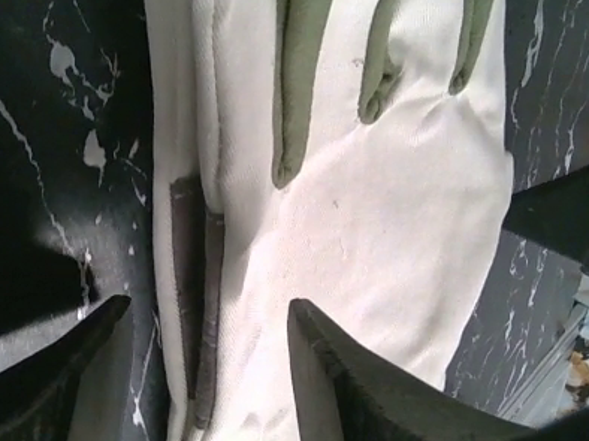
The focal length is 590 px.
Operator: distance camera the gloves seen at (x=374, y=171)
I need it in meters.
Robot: 0.183 m
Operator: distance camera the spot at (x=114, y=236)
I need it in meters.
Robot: 0.144 m
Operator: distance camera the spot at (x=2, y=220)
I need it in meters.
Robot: 0.119 m
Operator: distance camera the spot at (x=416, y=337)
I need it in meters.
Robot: 0.241 m
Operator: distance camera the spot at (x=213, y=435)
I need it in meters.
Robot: 0.174 m
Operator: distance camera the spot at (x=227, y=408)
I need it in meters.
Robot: 0.170 m
